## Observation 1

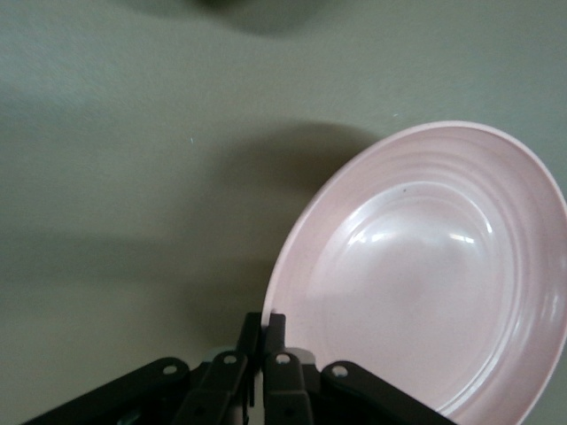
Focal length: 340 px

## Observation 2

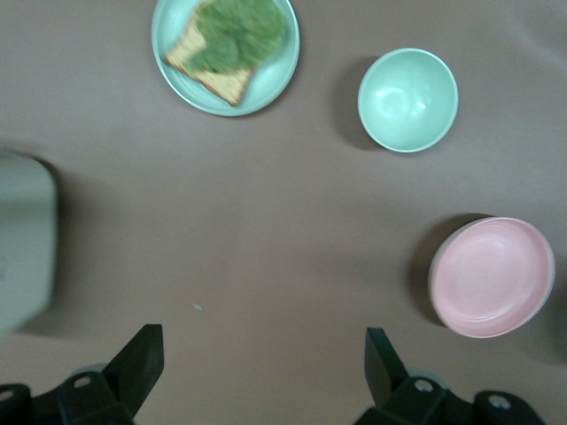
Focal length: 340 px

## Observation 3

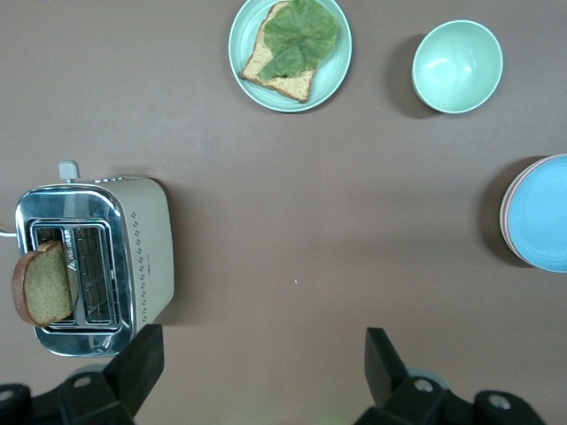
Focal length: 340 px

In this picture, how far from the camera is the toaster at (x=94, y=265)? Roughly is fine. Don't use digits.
Fifty centimetres
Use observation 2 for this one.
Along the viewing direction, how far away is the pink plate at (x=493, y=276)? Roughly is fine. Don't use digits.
Fifty-four centimetres
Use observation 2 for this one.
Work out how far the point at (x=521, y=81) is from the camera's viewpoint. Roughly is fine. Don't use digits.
Fifty-one centimetres
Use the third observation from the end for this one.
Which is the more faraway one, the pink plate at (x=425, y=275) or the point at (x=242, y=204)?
The point at (x=242, y=204)
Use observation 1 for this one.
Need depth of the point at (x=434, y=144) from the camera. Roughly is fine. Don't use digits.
Sixteen centimetres
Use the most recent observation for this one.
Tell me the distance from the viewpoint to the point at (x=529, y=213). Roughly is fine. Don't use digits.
Fifty-nine centimetres
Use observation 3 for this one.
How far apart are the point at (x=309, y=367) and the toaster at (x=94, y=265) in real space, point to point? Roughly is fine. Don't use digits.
Forty-three centimetres
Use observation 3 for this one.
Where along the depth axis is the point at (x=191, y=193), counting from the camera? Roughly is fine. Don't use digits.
Sixty-two centimetres
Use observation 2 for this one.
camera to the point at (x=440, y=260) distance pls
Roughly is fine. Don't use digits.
Fifty-one centimetres
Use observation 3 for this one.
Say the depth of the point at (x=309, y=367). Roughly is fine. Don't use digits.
Sixty-seven centimetres
